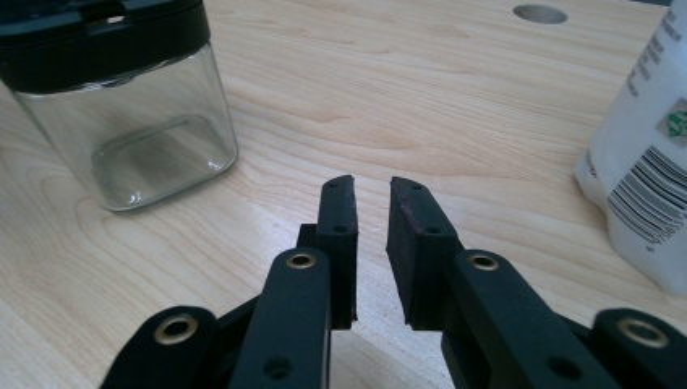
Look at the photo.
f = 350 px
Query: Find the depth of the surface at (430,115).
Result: 22.1 centimetres
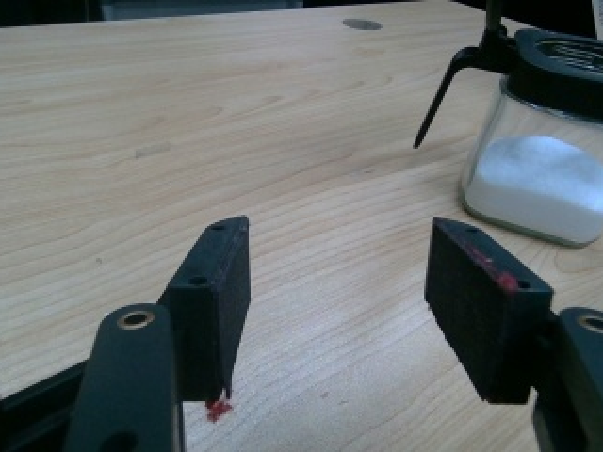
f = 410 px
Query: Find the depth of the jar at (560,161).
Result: 18.6 centimetres
